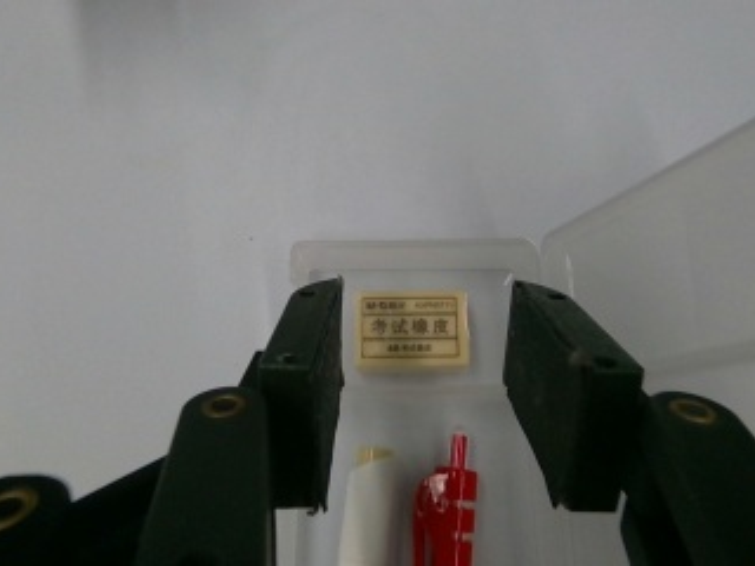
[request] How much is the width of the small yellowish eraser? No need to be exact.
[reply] 1 inch
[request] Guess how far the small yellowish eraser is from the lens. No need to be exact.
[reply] 6 inches
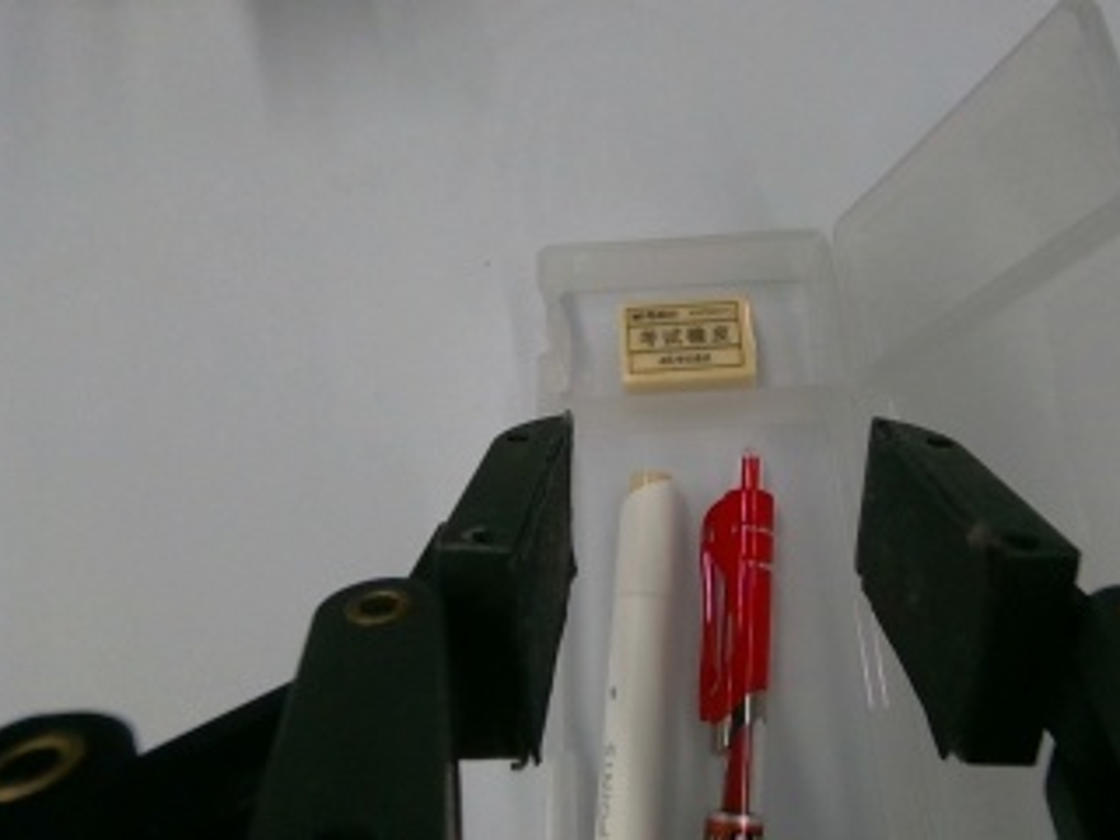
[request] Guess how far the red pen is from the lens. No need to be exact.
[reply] 7 inches
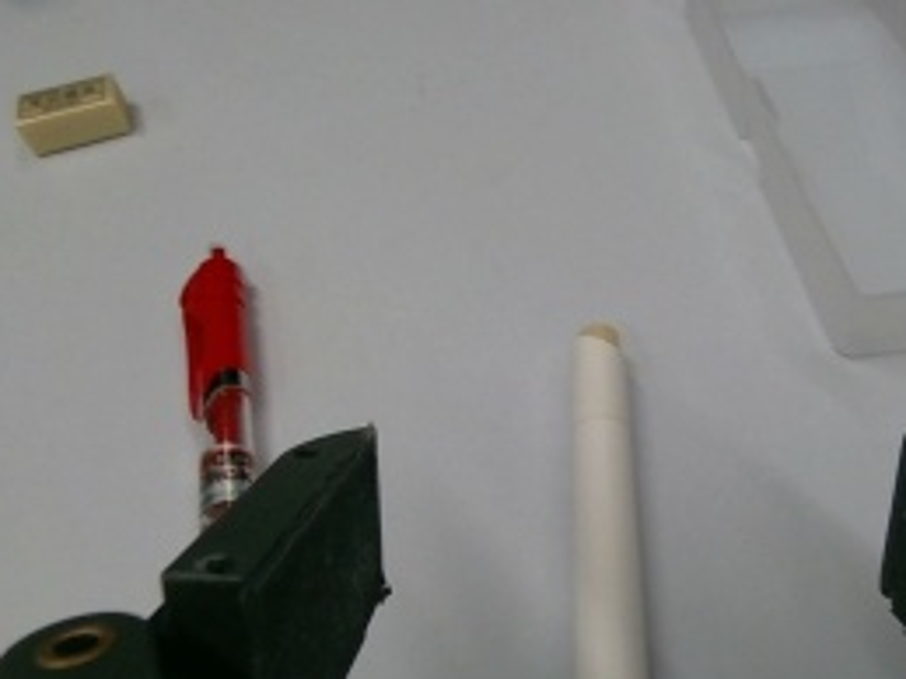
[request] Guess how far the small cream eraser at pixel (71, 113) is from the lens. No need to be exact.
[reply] 10 inches
